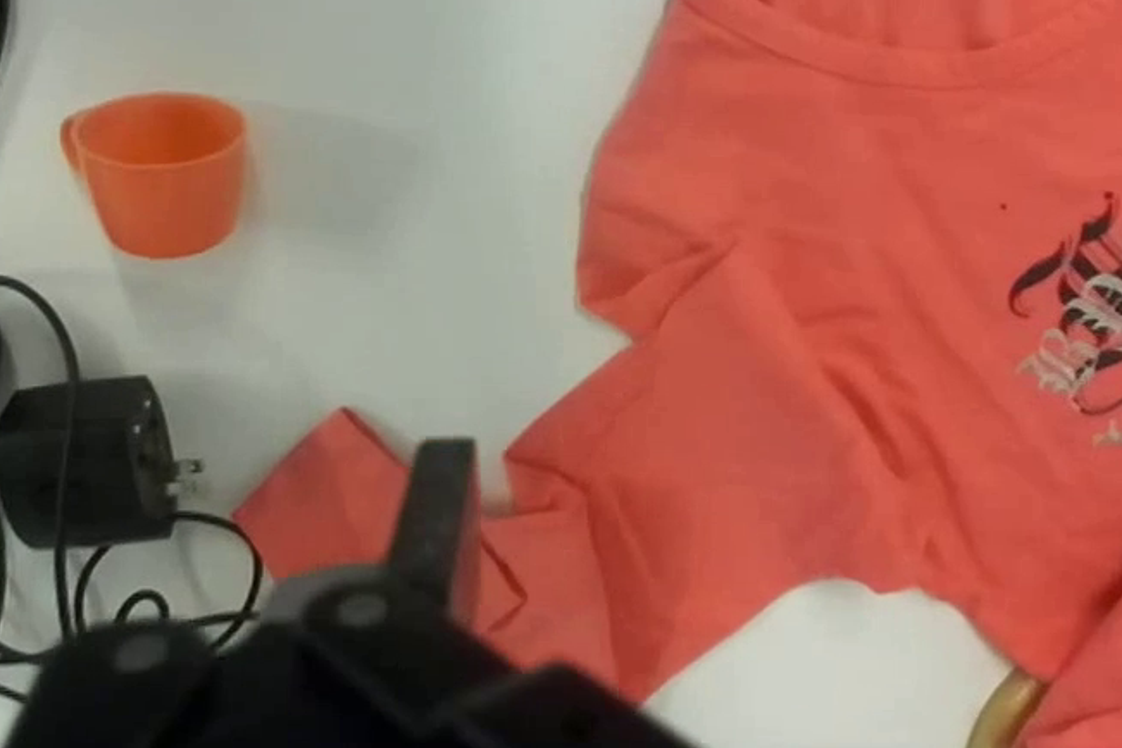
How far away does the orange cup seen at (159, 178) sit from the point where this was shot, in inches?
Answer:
I'd estimate 16.3 inches.
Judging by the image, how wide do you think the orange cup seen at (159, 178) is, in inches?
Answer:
Just about 2.1 inches.
